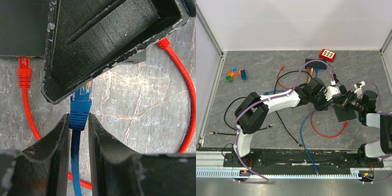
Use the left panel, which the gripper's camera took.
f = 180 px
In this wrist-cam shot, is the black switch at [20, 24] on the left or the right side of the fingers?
left
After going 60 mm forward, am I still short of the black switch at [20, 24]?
Yes.
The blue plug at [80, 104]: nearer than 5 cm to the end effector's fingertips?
Yes.
